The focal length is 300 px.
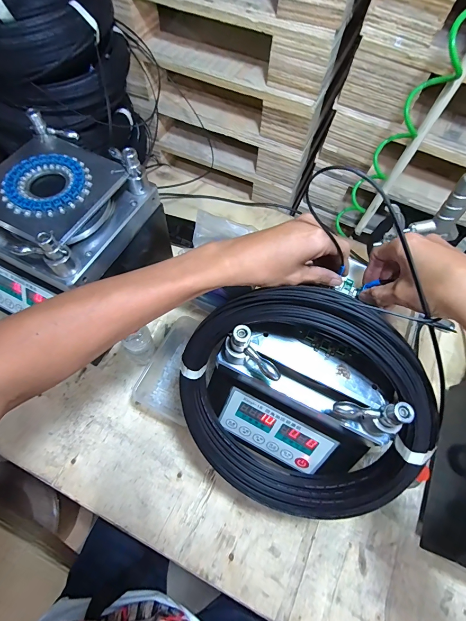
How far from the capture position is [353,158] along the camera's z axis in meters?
0.70

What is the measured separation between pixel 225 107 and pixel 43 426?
2.887ft

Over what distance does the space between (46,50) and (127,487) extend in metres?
0.77

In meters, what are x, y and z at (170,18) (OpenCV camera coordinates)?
(-0.160, -0.746, 0.769)

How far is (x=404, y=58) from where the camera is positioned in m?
0.52

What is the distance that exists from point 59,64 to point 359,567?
3.274 ft

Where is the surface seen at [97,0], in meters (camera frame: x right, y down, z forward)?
(-0.252, -0.579, 0.561)

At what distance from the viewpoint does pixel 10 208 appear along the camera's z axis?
0.41 m

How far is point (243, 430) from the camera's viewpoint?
43.7 cm

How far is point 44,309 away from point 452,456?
68.0cm

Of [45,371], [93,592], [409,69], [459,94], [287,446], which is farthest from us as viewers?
[459,94]

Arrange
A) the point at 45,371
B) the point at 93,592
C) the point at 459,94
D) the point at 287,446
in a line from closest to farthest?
the point at 45,371 < the point at 287,446 < the point at 93,592 < the point at 459,94

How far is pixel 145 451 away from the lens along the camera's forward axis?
53.3 centimetres

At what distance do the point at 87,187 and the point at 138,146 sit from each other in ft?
1.45

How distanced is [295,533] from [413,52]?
2.730ft

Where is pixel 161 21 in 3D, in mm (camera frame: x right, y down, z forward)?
(-181, -734, 763)

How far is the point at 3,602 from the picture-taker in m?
0.53

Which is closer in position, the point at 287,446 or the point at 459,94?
the point at 287,446

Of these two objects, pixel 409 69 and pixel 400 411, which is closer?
pixel 400 411

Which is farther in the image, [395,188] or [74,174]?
[395,188]

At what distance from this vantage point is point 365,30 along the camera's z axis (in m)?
0.52

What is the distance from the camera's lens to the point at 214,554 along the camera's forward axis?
0.48 metres

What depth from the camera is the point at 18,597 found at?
1.772 ft
